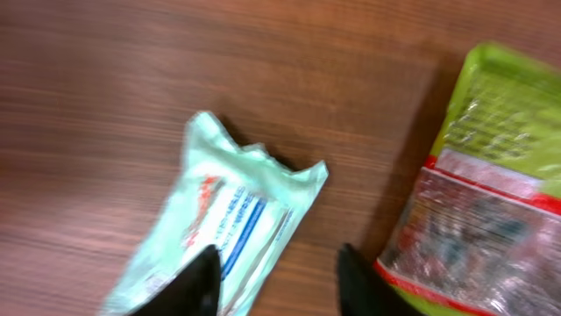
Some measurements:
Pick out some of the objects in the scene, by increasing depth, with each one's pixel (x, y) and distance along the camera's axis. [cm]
1. green and red bag: [479, 230], 16.2 cm
2. light green snack packet: [226, 195], 16.2 cm

